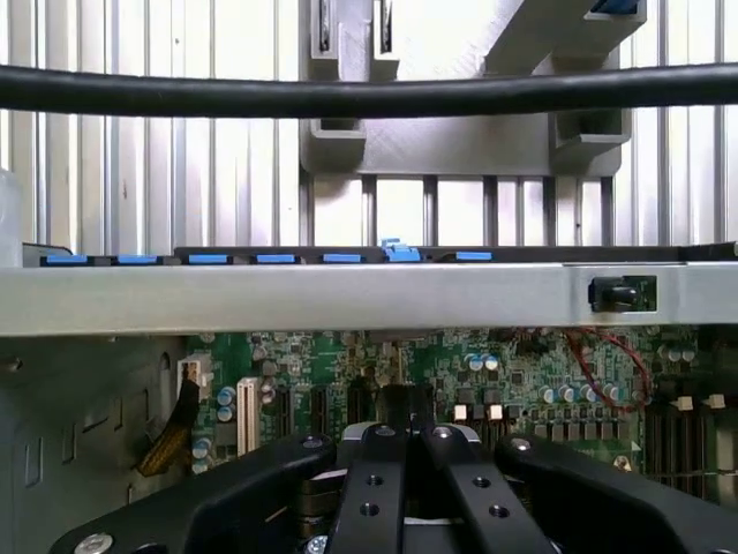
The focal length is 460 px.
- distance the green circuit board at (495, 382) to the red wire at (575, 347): 5.3 cm
